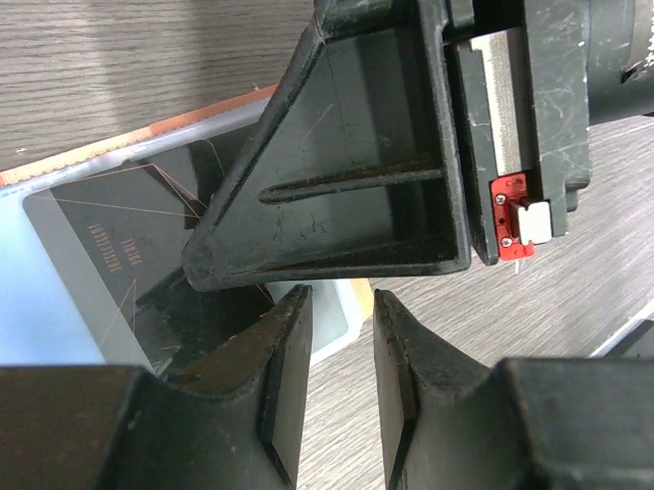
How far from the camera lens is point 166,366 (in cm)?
14.5

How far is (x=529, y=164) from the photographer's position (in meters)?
0.090

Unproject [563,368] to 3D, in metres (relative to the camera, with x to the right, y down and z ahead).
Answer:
(0.019, 0.010, 0.034)

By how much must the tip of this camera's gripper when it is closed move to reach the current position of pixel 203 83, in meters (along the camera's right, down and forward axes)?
(-0.047, -0.074, 0.004)

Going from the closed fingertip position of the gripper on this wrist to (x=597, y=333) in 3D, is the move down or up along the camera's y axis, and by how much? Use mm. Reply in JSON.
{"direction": "down", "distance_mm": 49}

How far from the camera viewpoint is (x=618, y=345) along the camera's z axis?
1.118 feet

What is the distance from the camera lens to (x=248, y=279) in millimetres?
123

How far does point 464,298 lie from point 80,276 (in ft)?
0.594

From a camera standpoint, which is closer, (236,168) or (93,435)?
(93,435)

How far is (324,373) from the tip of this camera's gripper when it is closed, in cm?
5.3

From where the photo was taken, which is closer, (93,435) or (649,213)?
(93,435)

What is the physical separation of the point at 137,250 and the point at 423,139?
96mm

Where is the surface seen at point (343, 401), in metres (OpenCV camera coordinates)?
(0.008, 0.070, 0.195)

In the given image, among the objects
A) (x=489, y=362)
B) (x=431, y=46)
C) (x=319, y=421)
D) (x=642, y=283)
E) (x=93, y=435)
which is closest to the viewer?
(x=93, y=435)

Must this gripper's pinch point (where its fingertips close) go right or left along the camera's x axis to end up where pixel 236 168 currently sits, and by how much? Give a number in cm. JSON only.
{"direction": "left", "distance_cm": 2.8}

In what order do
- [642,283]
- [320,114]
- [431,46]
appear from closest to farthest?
1. [431,46]
2. [320,114]
3. [642,283]

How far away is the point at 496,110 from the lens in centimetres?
8.7

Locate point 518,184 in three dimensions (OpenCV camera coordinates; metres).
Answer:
(0.041, -0.013, 0.092)

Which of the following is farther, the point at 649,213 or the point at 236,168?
the point at 649,213

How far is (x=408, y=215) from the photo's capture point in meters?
0.113

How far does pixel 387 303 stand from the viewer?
126 mm

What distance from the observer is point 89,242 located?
0.136 m

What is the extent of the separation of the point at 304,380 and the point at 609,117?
0.345ft

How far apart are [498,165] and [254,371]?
6.4cm

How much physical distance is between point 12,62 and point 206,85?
0.054 m

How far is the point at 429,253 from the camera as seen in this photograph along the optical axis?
0.352 ft

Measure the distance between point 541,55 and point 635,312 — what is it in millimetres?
372
